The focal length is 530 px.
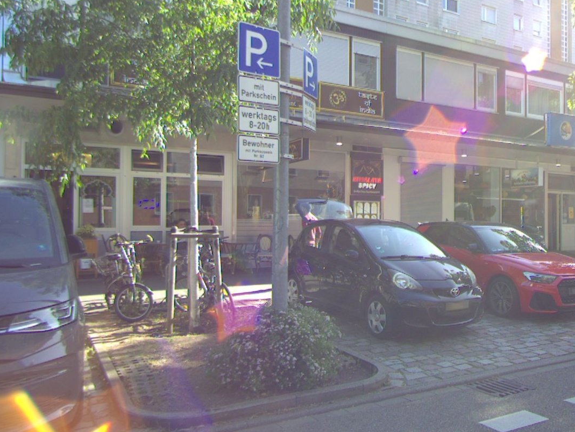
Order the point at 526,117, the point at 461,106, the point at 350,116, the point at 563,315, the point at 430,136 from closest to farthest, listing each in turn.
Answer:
the point at 563,315, the point at 430,136, the point at 350,116, the point at 461,106, the point at 526,117

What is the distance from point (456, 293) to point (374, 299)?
1.05 metres

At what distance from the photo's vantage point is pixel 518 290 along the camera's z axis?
24.7ft

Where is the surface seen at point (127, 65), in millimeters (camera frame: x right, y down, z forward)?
(-2152, -1979, 7652)

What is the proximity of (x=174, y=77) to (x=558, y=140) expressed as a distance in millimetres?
13157

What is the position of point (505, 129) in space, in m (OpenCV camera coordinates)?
(7.79, -2.99, 18.06)

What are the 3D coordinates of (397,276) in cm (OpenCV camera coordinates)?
(141, 75, 664)

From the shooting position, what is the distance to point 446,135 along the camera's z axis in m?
14.3

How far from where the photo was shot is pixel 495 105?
1796 cm

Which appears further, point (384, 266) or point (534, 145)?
point (534, 145)

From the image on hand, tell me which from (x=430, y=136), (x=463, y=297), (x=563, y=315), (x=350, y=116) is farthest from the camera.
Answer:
(x=350, y=116)

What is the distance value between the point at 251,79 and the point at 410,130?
32.1 ft

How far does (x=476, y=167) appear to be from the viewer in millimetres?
19738

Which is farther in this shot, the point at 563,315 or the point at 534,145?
the point at 534,145

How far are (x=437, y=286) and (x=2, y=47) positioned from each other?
218 inches

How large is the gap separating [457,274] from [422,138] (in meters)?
8.72

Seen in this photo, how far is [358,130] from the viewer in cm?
1353

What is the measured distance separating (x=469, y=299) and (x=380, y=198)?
9.46 meters

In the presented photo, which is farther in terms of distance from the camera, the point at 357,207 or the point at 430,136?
the point at 357,207

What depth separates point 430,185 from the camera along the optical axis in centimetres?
1666

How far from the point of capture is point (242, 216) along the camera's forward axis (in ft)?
46.5

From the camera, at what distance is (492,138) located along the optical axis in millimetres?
14943

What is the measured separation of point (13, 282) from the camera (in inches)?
147
